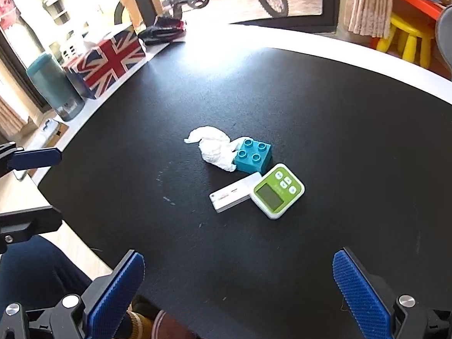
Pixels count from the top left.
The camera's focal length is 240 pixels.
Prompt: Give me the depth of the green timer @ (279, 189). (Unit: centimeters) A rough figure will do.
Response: 23 cm

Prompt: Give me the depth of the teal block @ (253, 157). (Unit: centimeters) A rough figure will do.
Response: 24 cm

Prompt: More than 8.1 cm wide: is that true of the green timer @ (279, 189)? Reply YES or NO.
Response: NO

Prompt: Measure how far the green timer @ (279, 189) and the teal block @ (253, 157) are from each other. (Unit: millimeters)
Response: 43 mm

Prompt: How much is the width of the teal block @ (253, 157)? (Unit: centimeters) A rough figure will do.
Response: 4 cm

